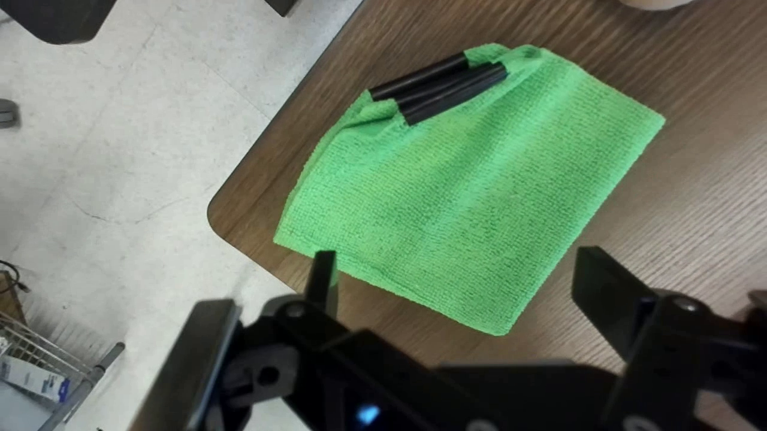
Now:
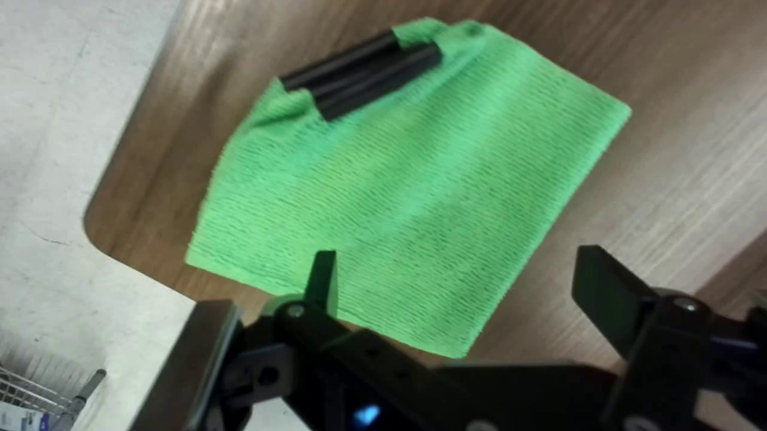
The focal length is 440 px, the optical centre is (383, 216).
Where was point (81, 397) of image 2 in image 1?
[101, 367]
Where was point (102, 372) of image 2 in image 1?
[121, 345]
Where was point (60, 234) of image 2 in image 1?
[101, 210]
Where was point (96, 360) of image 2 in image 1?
[117, 333]
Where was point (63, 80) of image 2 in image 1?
[125, 67]
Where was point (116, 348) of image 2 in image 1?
[137, 324]
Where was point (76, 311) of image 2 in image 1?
[106, 284]
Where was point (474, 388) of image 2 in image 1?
on the gripper
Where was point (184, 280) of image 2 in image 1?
[283, 267]
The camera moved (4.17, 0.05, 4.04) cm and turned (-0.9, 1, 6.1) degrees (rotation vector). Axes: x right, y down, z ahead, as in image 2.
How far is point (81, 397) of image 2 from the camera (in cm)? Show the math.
Same point in image 1: (101, 367)
Lens distortion: small
With the camera's turn undone = (101, 367) rotated by (0.9, -1, -6.1) degrees = (109, 391)
Disparity in x = 109 − 81 = 28 px
Pixels from centre = 109 − 383 = -274 px
Depth = (focal length × move right − pixels from centre × move ahead) ÷ disparity = (440 × 4.17 − (-274) × 4.04) ÷ 28 = (1834.8 − (-1106.96)) ÷ 28 = 2941.76 ÷ 28 = 105.1 cm
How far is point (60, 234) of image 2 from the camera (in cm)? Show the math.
Same point in image 1: (101, 210)
Lens distortion: small
With the camera's turn undone = (101, 210) rotated by (0.9, -1, -6.1) degrees = (91, 234)
Disparity in x = 91 − 60 = 31 px
Pixels from centre = 91 − 383 = -292 px
Depth = (focal length × move right − pixels from centre × move ahead) ÷ disparity = (440 × 4.17 − (-292) × 4.04) ÷ 31 = (1834.8 − (-1179.68)) ÷ 31 = 3014.48 ÷ 31 = 97.2 cm
